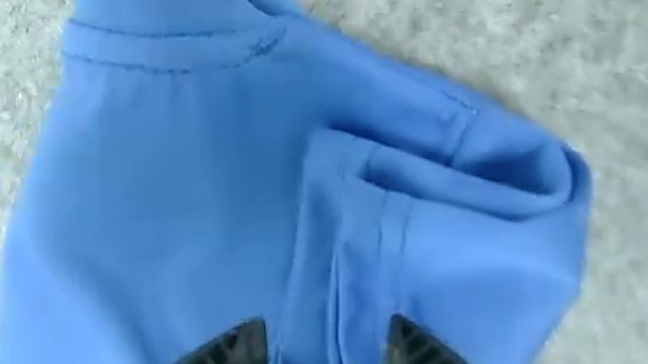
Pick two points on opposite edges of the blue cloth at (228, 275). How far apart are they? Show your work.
True span: about 13.9 cm
Endpoints: (7, 229), (544, 341)
Span in pixels = sqrt((544 - 7)^2 + (341 - 229)^2) = 549 px
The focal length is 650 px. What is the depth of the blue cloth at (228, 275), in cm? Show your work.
Distance = focal length * true span / span in pixels = 650 * 13.9 / 549 = 16.5 cm
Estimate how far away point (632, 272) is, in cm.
17.1
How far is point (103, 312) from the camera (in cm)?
17.4
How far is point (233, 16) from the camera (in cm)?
15.6
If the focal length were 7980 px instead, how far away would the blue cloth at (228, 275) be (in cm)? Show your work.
Distance = focal length * true span / span in pixels = 7980 * 13.9 / 549 = 202.0 cm
